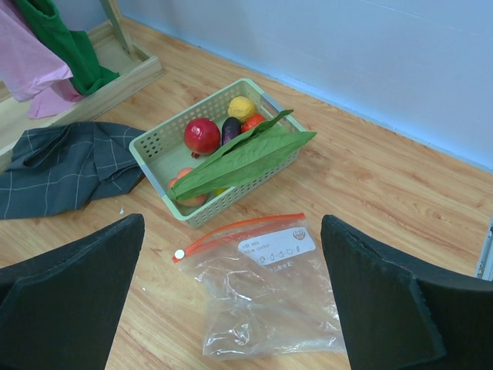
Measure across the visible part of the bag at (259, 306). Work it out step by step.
Physical size ≈ 21.6 cm
Endpoints: (240, 222), (271, 354)
Apparent size = sqrt((271 - 240)^2 + (354 - 222)^2) = 136 px
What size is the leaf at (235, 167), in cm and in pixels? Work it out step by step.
Physical size ≈ 25.5 cm
Endpoints: (177, 200), (303, 131)
Apparent size = sqrt((303 - 177)^2 + (200 - 131)^2) = 144 px
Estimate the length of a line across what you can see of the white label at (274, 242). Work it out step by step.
Physical size ≈ 4.8 cm
Endpoints: (272, 233), (280, 260)
Apparent size = sqrt((280 - 272)^2 + (260 - 233)^2) = 28 px
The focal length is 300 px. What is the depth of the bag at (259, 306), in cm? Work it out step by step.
Distance from the camera = focal length * physical size / apparent size = 300 * 21.6 / 136 = 47.6 cm
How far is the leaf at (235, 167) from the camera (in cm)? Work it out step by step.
Distance from the camera = focal length * physical size / apparent size = 300 * 25.5 / 144 = 53.1 cm
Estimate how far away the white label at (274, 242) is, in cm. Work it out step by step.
Distance from the camera = focal length * physical size / apparent size = 300 * 4.8 / 28 = 51.4 cm
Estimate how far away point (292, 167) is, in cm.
64.4
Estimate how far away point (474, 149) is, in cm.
62.1
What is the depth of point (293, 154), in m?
0.61
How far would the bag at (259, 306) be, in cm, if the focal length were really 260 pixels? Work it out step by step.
Distance from the camera = focal length * physical size / apparent size = 260 * 21.6 / 136 = 41.3 cm
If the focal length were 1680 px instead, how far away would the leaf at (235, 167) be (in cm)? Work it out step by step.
Distance from the camera = focal length * physical size / apparent size = 1680 * 25.5 / 144 = 297.5 cm
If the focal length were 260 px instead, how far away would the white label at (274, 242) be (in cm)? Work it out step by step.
Distance from the camera = focal length * physical size / apparent size = 260 * 4.8 / 28 = 44.6 cm
